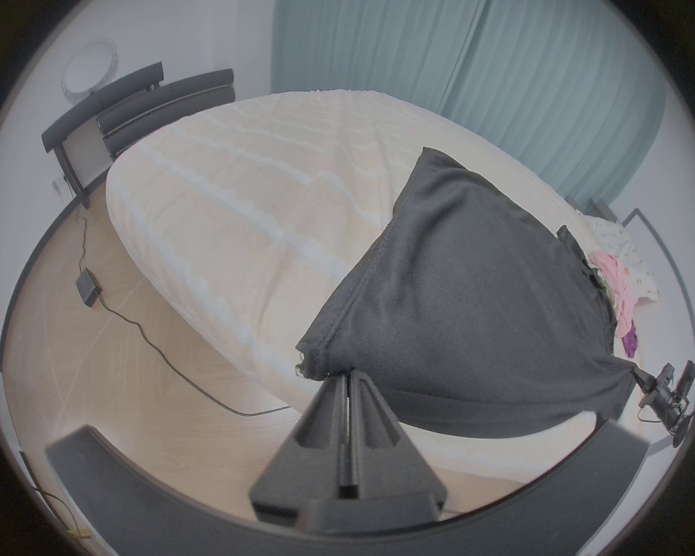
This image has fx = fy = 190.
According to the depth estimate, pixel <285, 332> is 0.112 m from the camera.
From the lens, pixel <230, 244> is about 0.133 m away.
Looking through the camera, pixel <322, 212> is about 0.159 m away.
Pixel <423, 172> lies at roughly 0.239 m from the camera.
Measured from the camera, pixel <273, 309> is 0.117 m away.
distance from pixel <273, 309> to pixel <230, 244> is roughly 0.066 m
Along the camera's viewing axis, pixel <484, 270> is 0.165 m out.
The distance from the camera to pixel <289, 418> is 0.400 m.
